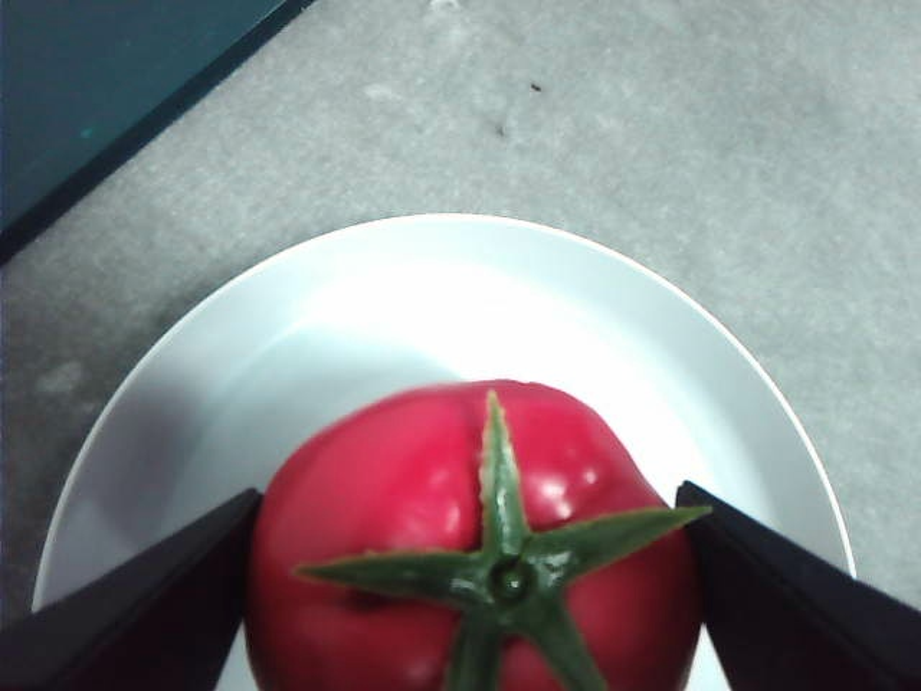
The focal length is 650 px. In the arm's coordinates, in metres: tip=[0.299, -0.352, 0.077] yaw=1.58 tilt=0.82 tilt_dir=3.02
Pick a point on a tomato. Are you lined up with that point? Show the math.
Tomato: pixel (475, 560)
Spot straight below the gripper: (476, 503)
Gap right in the picture ≈ -0.003 m
Gap up in the picture ≈ -0.014 m
Picture right, in the arm's axes = (cos(yaw), sin(yaw)) = (cos(1.58), sin(1.58)) = (-0.009, 1.000)
Picture up, in the arm's axes = (-sin(yaw), cos(yaw)) = (-1.000, -0.009)
Move = gap right × picture right + gap up × picture up = -0.003 × (-0.009, 1.000) + (-0.014) × (-1.000, -0.009) = (0.014, -0.003) m
New position = tip + move = (0.299, -0.352) + (0.014, -0.003) = (0.313, -0.355) m
Length of the move = √(0.014² + (-0.003)²) = 0.014 m
Lined up (within 0.02 m)? 0.014 < 0.02, so yes
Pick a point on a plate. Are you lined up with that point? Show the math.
Plate: pixel (288, 331)
Spot straight below the gripper: (476, 503)
Gap right in the picture ≈ -0.045 m
Gap up in the picture ≈ 0.051 m
Picture right, in the arm's axes = (cos(yaw), sin(yaw)) = (cos(1.58), sin(1.58)) = (-0.009, 1.000)
Picture up, in the arm's axes = (-sin(yaw), cos(yaw)) = (-1.000, -0.009)
Move = gap right × picture right + gap up × picture up = -0.045 × (-0.009, 1.000) + 0.051 × (-1.000, -0.009) = (-0.051, -0.045) m
New position = tip + move = (0.299, -0.352) + (-0.051, -0.045) = (0.248, -0.397) m
Length of the move = √((-0.051)² + (-0.045)²) = 0.068 m
Lined up (within 0.02 m)? 0.068 ≥ 0.02, so no
